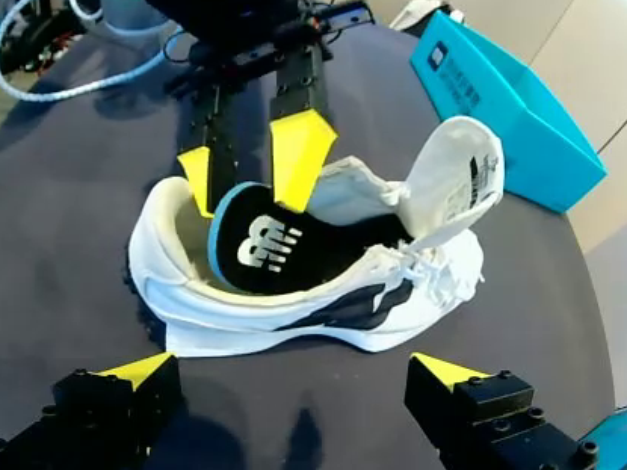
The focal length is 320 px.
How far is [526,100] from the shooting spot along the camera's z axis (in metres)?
0.594

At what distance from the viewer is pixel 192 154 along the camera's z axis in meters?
0.155

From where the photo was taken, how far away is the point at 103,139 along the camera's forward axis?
0.887 feet

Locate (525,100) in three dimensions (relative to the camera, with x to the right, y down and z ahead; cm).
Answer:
(51.8, -32.7, 59.9)

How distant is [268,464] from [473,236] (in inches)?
10.14

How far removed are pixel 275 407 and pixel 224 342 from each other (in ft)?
0.198

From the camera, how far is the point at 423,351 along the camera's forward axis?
258 millimetres

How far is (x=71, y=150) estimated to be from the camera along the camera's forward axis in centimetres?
25.2

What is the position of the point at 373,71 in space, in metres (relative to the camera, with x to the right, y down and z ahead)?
(0.112, -0.294, 0.514)

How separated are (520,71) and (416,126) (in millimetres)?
457

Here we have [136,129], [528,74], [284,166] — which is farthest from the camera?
[528,74]

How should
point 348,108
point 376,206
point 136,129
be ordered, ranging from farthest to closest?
point 348,108 → point 136,129 → point 376,206

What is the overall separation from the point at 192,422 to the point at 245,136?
278 mm

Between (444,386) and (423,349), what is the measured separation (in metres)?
0.197

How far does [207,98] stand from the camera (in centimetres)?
17.1

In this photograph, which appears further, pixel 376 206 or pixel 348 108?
pixel 348 108

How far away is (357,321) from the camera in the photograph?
0.660ft

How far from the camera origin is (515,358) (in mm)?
285

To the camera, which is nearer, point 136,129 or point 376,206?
point 376,206

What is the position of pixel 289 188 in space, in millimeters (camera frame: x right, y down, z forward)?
(-10, -20, 134)

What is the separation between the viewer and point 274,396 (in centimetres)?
20.4

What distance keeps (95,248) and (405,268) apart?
0.235m

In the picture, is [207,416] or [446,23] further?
[446,23]
